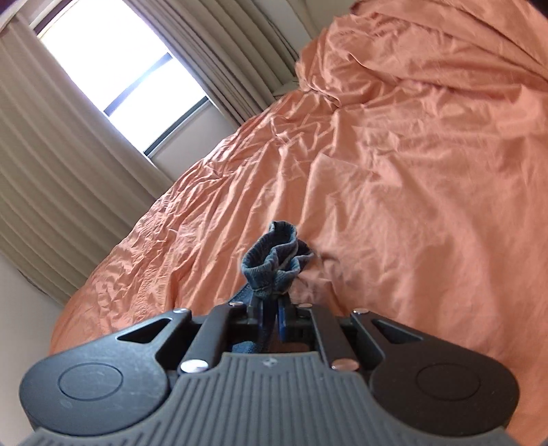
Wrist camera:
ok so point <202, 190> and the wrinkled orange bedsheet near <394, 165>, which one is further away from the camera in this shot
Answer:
Point <202, 190>
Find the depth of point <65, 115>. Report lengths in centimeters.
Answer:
114.8 cm
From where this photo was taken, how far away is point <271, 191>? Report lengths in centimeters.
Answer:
50.0 cm
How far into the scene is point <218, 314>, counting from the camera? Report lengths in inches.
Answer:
3.4 in
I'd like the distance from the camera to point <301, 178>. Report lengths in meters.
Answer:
0.445 m
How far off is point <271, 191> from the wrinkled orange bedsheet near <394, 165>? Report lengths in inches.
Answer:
9.8 in
